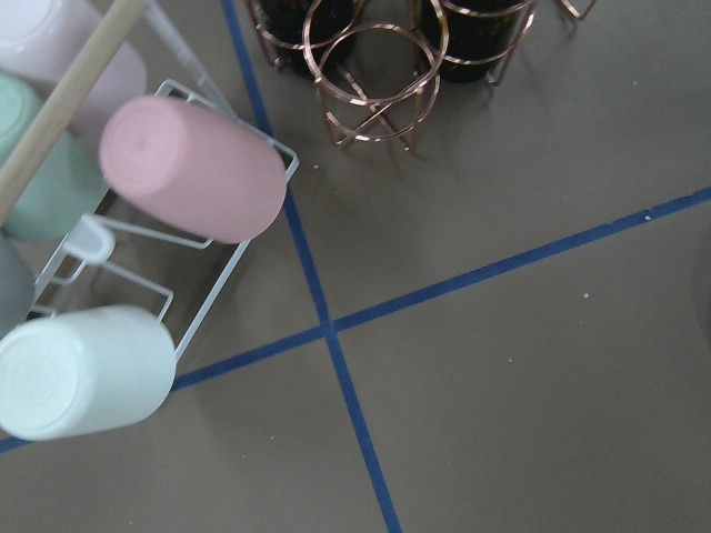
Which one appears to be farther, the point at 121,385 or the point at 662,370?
the point at 662,370

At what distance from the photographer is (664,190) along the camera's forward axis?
405mm

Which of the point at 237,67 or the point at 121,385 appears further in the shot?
the point at 237,67

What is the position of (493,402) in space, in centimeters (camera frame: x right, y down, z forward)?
(10.6, 10.2, 39.4)

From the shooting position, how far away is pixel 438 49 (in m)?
0.373

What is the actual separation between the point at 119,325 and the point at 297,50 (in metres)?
0.242

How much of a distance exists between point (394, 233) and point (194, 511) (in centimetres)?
26.6

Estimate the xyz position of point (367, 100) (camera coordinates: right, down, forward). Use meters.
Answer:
(0.009, -0.125, 0.383)

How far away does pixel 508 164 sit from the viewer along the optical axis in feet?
1.354

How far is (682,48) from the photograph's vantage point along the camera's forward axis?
0.416 m

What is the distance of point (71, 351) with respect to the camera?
25.2 cm

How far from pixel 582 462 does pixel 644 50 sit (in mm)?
331

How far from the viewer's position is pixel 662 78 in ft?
1.359

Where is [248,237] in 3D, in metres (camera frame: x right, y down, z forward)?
(-0.073, -0.022, 0.350)

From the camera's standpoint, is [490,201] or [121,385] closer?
[121,385]

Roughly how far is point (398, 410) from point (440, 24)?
10.91 inches

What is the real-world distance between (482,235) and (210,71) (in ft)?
0.865

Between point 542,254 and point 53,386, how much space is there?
338mm

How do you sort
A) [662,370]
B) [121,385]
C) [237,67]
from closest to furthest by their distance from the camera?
1. [121,385]
2. [662,370]
3. [237,67]

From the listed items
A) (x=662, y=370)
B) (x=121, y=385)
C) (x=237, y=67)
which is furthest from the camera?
(x=237, y=67)

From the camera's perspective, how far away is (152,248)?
1.375 ft

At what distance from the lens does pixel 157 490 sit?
400 mm

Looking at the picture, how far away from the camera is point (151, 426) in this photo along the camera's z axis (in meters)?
0.405
